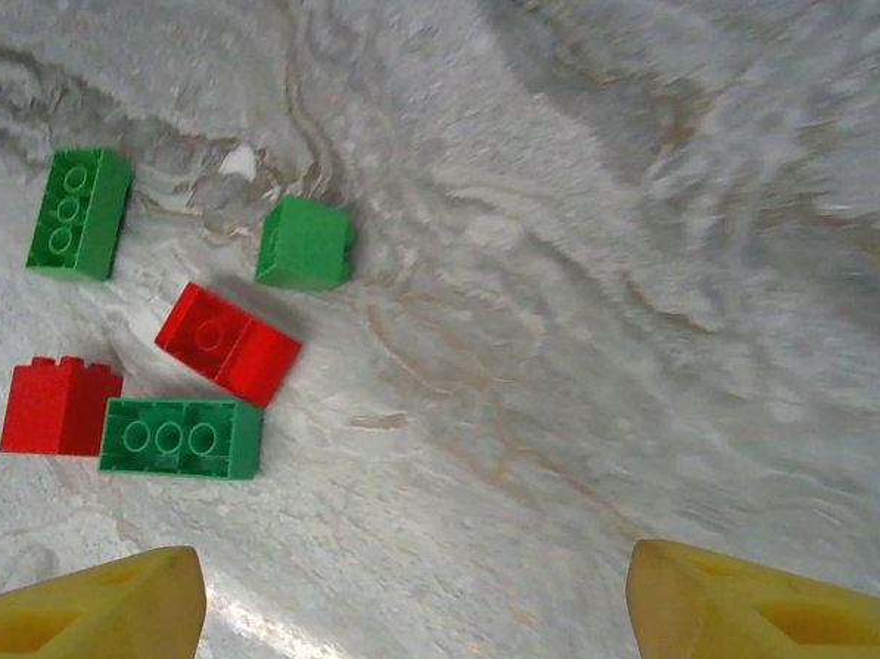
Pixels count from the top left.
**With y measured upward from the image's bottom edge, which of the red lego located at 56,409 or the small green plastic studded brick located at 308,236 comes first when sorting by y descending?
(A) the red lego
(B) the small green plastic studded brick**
(B)

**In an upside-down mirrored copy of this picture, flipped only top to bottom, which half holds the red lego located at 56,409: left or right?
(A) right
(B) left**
(B)

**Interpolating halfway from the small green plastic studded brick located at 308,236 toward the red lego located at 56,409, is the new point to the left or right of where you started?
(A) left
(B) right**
(A)

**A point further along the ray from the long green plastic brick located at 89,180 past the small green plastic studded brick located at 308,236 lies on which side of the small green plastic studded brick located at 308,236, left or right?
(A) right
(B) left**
(A)

